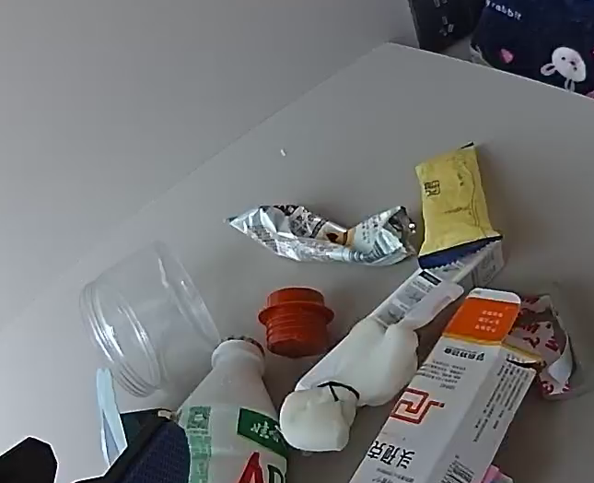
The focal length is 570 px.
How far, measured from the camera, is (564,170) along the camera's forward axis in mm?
369

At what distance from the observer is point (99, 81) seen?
1.520 ft

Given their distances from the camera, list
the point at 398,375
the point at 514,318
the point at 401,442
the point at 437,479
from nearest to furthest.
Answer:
the point at 437,479
the point at 401,442
the point at 514,318
the point at 398,375

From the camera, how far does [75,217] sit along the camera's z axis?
0.501 metres

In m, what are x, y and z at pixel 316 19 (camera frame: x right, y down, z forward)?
(0.013, -0.227, 0.554)

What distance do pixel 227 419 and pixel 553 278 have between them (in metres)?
0.203

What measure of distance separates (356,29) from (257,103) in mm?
139

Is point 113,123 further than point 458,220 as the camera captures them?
Yes

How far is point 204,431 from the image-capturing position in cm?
27.5

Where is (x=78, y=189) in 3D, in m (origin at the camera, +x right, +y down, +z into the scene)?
(-0.202, -0.047, 0.492)

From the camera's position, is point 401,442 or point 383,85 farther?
point 383,85

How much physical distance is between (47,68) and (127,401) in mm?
275

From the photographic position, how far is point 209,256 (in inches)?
17.48

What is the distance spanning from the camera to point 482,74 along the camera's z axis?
1.628ft

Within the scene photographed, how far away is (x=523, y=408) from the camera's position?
26.2cm

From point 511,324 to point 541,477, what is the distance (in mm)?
77

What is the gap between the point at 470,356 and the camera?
0.809 feet

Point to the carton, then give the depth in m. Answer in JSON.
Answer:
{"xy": [439, 451], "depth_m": 0.212}
